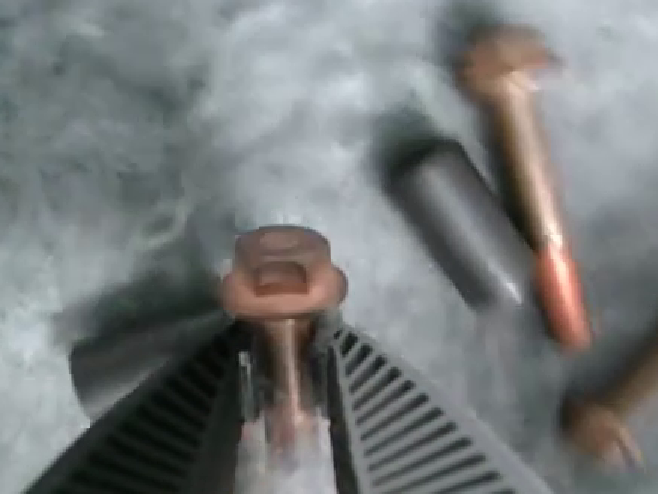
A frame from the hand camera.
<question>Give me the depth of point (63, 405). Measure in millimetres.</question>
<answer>The camera is 147 millimetres from point (63, 405).</answer>
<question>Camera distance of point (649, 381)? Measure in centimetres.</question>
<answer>Roughly 16.1 centimetres.</answer>
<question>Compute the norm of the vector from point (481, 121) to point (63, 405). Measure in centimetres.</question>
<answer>Around 10.9 centimetres, point to point.</answer>
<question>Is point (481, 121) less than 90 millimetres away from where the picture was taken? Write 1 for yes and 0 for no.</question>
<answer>0</answer>
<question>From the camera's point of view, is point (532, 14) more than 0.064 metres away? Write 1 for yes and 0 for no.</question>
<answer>1</answer>
